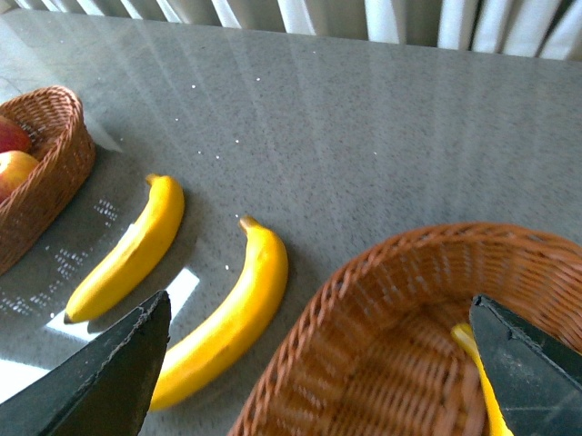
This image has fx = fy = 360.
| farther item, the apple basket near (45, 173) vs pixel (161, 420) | the apple basket near (45, 173) |
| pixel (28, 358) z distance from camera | 36 centimetres |
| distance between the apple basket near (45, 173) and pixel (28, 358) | 20 centimetres |
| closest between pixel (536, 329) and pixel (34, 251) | pixel (536, 329) |
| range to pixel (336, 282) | 25 centimetres |
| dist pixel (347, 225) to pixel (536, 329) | 27 centimetres |
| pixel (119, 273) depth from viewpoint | 34 centimetres |
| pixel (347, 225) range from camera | 35 centimetres |
